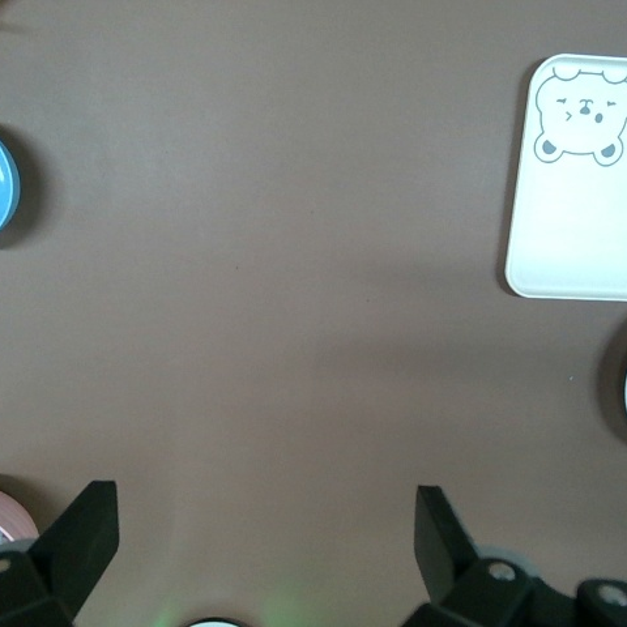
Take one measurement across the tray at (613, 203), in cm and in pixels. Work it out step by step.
Physical size ≈ 27.0 cm
Edges: (608, 300), (617, 58)
Apparent size = √((617 − 608)² + (300 − 58)²) = 242 px
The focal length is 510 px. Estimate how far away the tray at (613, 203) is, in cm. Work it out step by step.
Distance from the camera = focal length × physical size / apparent size = 510 × 27.0 / 242 = 56.9 cm
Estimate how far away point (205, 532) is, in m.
0.654
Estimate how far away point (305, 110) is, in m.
0.551
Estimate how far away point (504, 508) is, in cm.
66.7
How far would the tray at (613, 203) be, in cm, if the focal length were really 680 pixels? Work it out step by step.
Distance from the camera = focal length × physical size / apparent size = 680 × 27.0 / 242 = 75.9 cm
